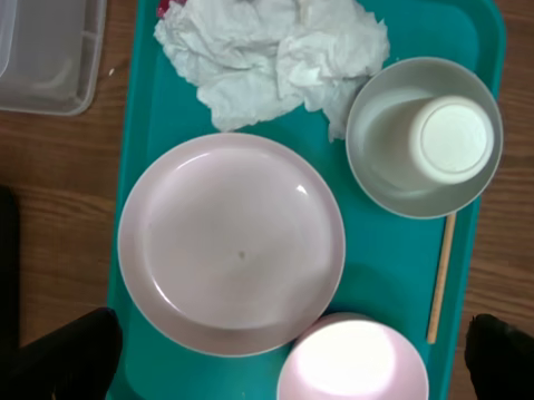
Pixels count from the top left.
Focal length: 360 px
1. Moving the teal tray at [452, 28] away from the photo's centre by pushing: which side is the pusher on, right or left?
left
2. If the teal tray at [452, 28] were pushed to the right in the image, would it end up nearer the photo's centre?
no
